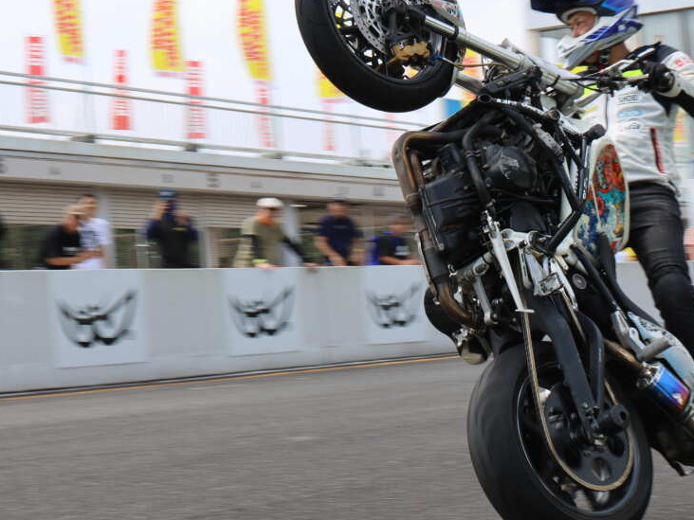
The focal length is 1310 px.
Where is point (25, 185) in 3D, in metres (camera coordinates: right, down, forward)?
(-5.26, -1.23, 21.77)

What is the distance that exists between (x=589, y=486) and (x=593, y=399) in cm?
24

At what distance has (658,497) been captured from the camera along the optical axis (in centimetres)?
456

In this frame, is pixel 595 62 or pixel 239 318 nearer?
pixel 595 62

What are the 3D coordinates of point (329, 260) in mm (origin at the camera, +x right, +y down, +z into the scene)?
(-198, 10, 14908)

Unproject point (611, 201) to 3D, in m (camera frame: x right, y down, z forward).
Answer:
(0.84, -0.19, 4.14)

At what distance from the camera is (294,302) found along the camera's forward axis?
14.2 meters

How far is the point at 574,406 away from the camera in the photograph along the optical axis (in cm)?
356

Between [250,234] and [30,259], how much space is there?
7.43 ft

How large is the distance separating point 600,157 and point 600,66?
2.45 feet

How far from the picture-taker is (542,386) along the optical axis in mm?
3579

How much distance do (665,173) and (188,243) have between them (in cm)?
928

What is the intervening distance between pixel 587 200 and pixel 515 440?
0.92m

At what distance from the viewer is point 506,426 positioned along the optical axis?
337cm

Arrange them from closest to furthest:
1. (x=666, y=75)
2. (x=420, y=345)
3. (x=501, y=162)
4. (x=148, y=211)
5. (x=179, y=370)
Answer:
(x=501, y=162) → (x=666, y=75) → (x=179, y=370) → (x=420, y=345) → (x=148, y=211)

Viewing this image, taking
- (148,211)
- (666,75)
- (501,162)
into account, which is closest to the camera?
(501,162)

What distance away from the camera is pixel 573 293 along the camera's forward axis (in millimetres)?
3751

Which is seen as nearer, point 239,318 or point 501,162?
point 501,162

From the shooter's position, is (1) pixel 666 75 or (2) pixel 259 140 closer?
(1) pixel 666 75

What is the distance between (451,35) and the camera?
3.74 m

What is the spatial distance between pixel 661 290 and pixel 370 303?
10270 mm

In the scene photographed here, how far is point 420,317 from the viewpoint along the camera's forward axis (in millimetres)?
15507

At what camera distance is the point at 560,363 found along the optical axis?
11.7ft
